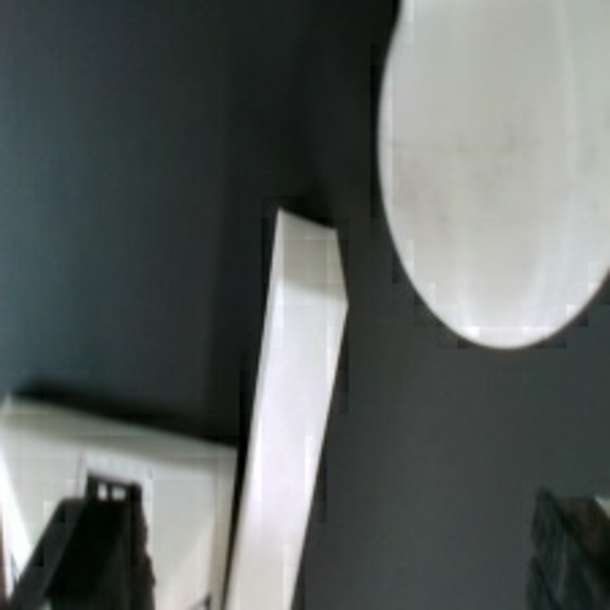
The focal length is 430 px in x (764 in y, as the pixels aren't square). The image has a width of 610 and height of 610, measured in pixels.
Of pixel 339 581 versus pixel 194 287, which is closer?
pixel 194 287

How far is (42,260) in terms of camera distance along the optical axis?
0.485ft

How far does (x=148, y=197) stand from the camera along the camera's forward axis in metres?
0.144

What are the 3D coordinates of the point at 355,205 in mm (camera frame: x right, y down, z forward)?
(16, -18, 148)

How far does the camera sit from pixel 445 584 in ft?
0.656

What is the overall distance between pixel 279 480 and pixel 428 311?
66 millimetres

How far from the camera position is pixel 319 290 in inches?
4.80

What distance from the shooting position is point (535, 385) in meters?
0.172

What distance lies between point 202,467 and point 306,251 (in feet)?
0.224

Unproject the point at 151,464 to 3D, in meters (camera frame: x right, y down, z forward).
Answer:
(-0.059, 0.034, 0.160)

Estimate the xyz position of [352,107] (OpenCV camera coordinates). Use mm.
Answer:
(14, -35, 138)

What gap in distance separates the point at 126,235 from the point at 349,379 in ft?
0.282

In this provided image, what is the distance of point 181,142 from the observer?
0.456 ft

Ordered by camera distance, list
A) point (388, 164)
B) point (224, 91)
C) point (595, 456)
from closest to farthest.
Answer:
1. point (388, 164)
2. point (224, 91)
3. point (595, 456)

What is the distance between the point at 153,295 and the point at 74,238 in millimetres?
27

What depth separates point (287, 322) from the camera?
0.123 meters

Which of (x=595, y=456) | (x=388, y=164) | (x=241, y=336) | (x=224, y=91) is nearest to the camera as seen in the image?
(x=388, y=164)

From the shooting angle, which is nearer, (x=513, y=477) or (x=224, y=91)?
(x=224, y=91)

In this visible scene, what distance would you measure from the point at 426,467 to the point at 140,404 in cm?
11.6

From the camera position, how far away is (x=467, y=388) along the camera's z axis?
0.171 meters

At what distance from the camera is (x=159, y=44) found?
0.428ft

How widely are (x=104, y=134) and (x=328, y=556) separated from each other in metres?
0.132
